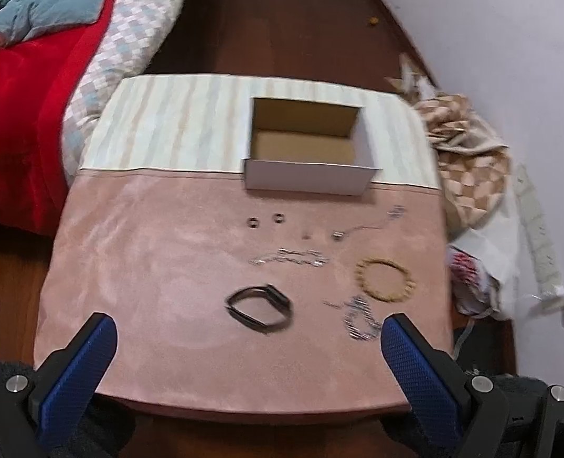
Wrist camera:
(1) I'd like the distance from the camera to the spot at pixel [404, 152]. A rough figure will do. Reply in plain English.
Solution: 52 cm.
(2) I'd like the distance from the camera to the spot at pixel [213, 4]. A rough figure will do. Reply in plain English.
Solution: 146 cm.
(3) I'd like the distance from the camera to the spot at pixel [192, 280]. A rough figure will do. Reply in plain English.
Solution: 38 cm.
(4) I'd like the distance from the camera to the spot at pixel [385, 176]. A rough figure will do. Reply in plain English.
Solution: 49 cm.
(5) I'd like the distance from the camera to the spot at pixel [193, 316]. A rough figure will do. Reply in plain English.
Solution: 37 cm.
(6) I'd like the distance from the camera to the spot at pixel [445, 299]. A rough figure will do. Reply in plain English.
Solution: 42 cm.
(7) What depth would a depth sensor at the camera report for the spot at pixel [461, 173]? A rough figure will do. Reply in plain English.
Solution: 85 cm, roughly.
